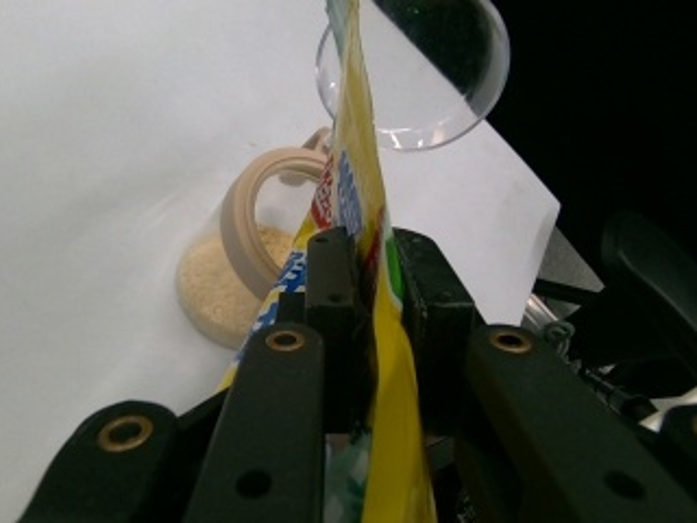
* **the spot at pixel (580,293) depth value:** 139 centimeters
* **distance from camera to the spot at pixel (467,27):** 19 centimeters
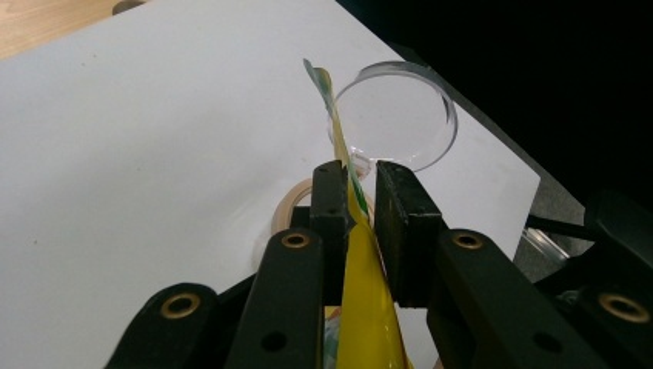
* **the cup at (401,116) depth value:** 21 centimeters
* **distance from camera to the spot at pixel (20,33):** 32 centimeters
